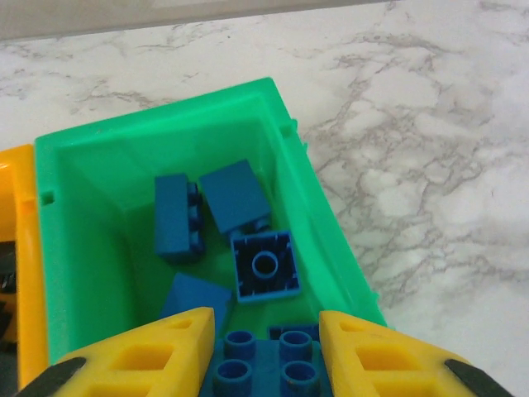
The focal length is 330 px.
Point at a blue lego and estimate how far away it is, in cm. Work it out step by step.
Position in the image: (267, 276)
Endpoints: (260, 233), (269, 298)
Apparent span = √((269 − 260)² + (298 − 233)²) = 66 px
Real span ≈ 3.3 cm
Distance from the camera = focal length × real span / apparent span = 330 × 3.3 / 66 = 16.5 cm
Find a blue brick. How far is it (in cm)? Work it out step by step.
Position in the image: (234, 193)
Endpoints: (211, 211), (262, 191)
Apparent span = √((262 − 211)² + (211 − 191)²) = 55 px
Real span ≈ 3.1 cm
Distance from the camera = focal length × real span / apparent span = 330 × 3.1 / 55 = 18.6 cm
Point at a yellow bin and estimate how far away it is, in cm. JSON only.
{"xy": [19, 217], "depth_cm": 14.1}
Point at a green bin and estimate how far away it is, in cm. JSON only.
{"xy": [107, 280], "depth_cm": 16.3}
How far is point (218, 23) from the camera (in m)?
0.295
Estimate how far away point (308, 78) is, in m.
0.268
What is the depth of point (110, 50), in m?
0.284
